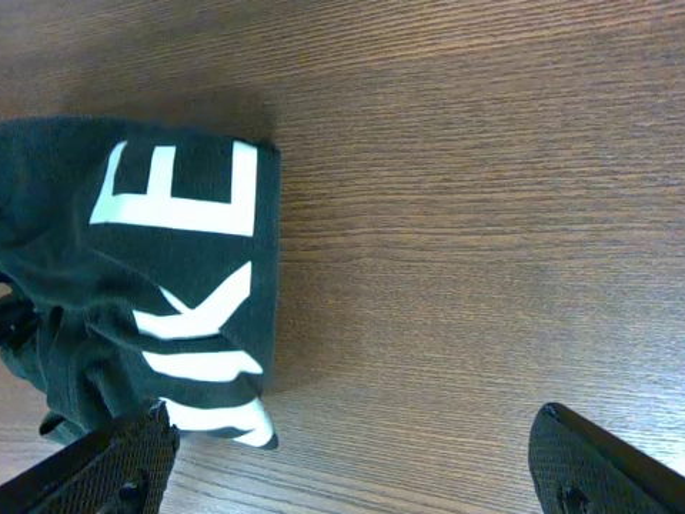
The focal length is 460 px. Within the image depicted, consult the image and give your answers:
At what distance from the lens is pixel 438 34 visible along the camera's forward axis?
232 mm

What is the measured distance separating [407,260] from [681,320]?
0.432ft

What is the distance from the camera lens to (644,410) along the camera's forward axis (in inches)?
8.64

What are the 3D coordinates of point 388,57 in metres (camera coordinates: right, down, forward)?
(0.025, -0.105, 0.243)

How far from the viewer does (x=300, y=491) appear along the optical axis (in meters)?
0.296

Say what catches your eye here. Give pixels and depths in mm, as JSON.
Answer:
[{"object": "shirt", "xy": [141, 257], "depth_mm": 221}]

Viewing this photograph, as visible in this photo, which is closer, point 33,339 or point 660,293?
point 660,293

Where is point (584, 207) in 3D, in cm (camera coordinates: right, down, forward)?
(11.6, -2.4, 21.8)

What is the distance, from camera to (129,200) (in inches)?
8.71

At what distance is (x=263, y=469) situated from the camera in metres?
0.304

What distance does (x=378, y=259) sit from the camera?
259mm

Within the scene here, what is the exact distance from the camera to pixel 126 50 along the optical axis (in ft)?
0.992

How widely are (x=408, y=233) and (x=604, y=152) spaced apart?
0.332ft

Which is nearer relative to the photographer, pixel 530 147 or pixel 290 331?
pixel 530 147

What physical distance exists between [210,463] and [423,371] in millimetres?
168

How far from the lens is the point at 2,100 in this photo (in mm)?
348

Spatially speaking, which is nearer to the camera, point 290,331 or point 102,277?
point 102,277

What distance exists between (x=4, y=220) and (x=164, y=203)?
0.379ft
